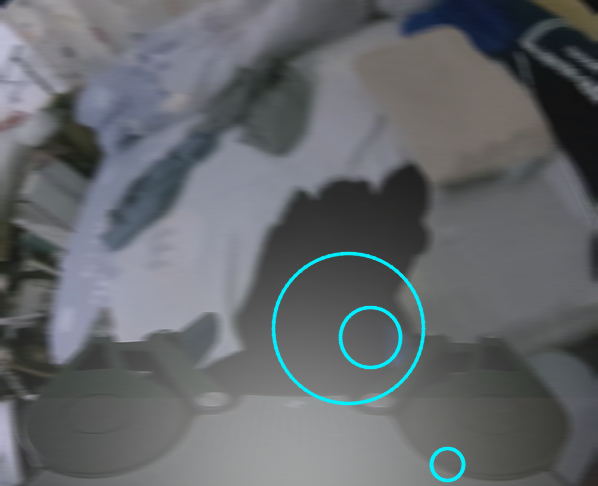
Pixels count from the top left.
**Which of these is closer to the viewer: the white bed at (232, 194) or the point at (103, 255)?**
The white bed at (232, 194)

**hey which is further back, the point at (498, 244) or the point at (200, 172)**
The point at (200, 172)

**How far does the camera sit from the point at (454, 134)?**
Roughly 33.0 cm

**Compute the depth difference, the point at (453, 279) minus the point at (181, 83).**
Roughly -41.9 cm

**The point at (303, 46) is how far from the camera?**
Roughly 66.8 cm

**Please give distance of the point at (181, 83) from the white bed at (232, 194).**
Roughly 51.4 cm

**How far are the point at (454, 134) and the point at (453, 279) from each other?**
Roughly 20.5 cm

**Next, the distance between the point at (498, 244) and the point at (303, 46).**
Roughly 73.7 cm

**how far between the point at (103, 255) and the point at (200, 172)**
Roughly 39.4 cm

